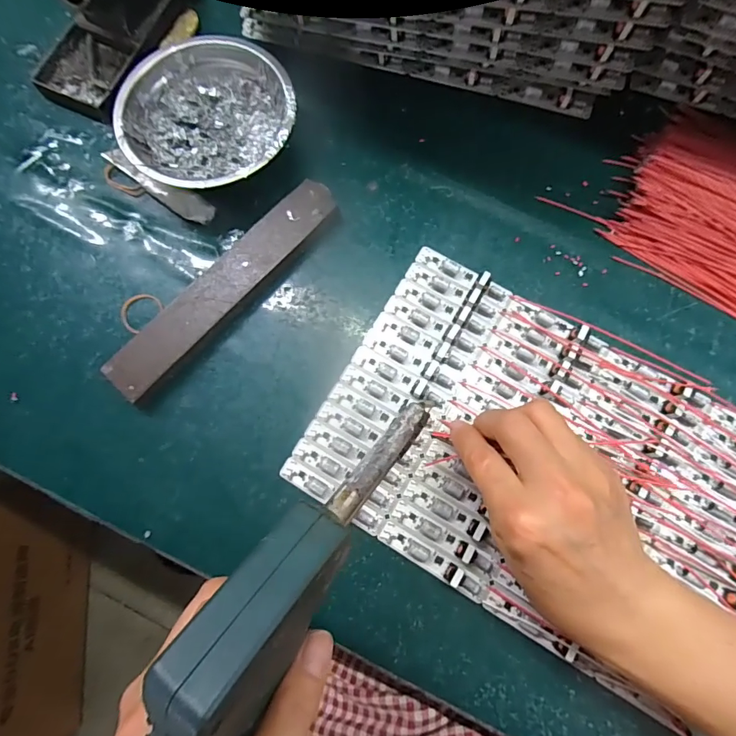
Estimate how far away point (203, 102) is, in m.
0.316
